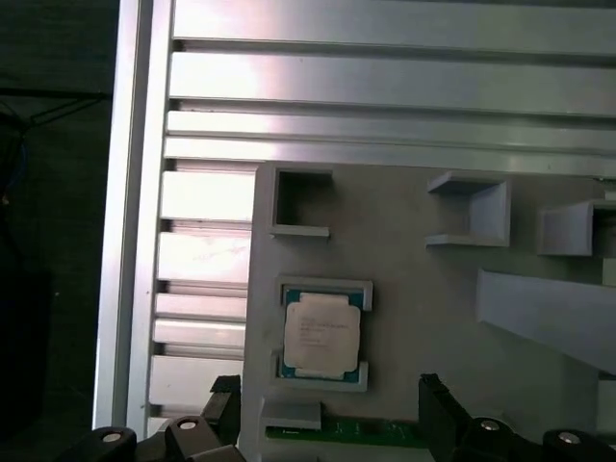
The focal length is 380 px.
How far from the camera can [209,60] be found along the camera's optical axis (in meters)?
0.251

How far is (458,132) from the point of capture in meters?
0.246

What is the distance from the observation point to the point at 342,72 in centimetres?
24.9

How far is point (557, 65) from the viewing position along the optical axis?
0.247 metres

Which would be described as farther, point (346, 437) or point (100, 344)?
point (100, 344)

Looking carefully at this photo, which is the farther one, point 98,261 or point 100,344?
point 98,261

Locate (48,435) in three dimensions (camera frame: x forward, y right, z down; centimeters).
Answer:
(109.4, -74.6, 58.1)

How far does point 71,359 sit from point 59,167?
1.847ft

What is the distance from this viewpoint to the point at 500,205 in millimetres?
199

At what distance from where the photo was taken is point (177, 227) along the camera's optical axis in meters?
0.251

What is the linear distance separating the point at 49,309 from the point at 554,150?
50.56 inches

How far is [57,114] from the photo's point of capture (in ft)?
3.391

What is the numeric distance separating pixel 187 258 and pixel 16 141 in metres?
1.099

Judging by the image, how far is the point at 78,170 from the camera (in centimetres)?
112.1

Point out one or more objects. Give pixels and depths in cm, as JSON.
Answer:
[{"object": "thin green memory stick", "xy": [375, 434], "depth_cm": 21.8}]

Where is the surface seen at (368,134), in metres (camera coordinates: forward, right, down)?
(0.248, 0.040, -0.065)

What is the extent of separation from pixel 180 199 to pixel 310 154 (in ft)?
0.294

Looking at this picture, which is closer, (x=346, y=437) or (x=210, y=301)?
(x=346, y=437)
